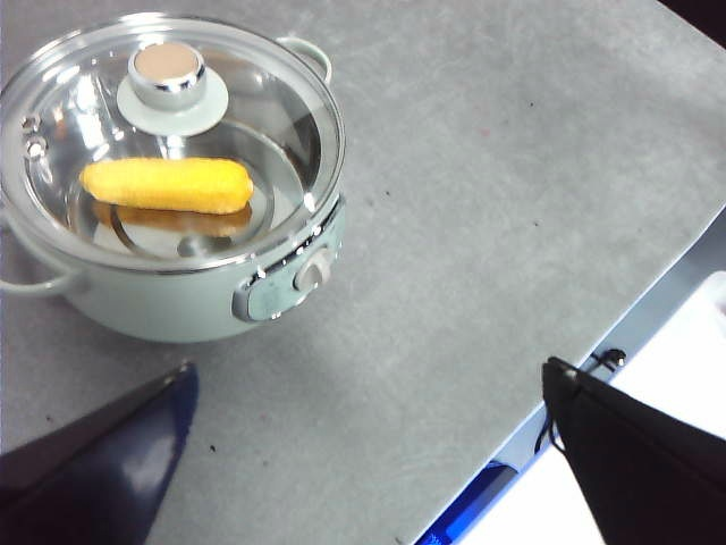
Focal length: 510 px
> Gripper-frame vertical error to the lid at x=171, y=125 in cm?
Up 4.4 cm.
> In this picture, the yellow corn at x=169, y=183 is left of the gripper or right?
Left.
> Should the hand be moved left or right to match up with the pot at x=180, y=296?
Left.
> The gripper must shift which way to line up with the lid at x=171, y=125, left or right?
Left.
